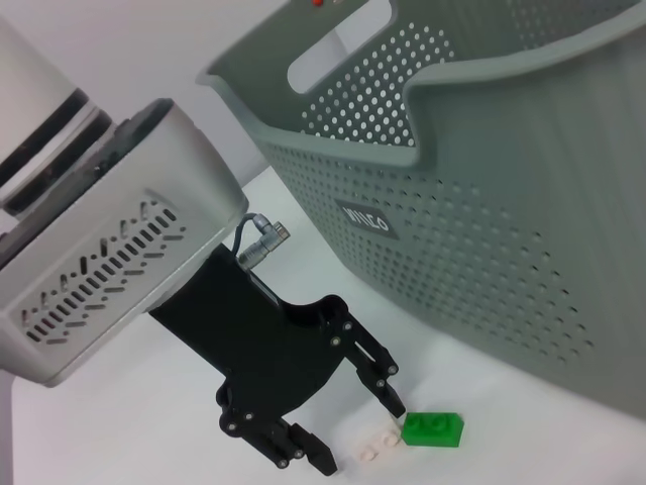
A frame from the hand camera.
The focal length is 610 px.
Which is farther from the spot the photo was taken from, the spot at (345, 71) or the cream block at (379, 445)?

spot at (345, 71)

From where the camera sits, does the green block at (434, 429) lie nearer than the spot at (264, 26)? Answer yes or no.

yes

the depth at the spot at (389, 278)? I need it in inches. A rough figure will do.

15

Is the spot at (164, 453) nearer the camera than the spot at (422, 93) is? Answer yes or no.

no

the depth at the spot at (123, 414)? I need it in inches. A rough figure will do.

21

From where this photo was taken, how far away is the spot at (119, 431)? I need it in inches. A rough figure will do.

20

